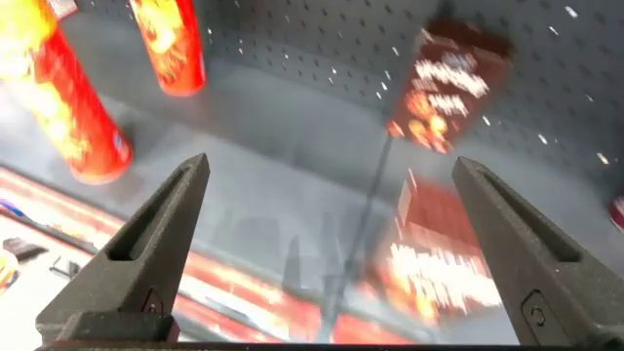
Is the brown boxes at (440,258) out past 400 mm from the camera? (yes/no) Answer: no
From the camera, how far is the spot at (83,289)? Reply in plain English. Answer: Somewhere near 68 mm.
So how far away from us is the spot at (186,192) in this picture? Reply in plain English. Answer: 103 mm, roughly.
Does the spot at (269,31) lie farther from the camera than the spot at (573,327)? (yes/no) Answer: yes
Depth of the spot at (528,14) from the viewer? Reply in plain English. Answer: Close to 334 mm.
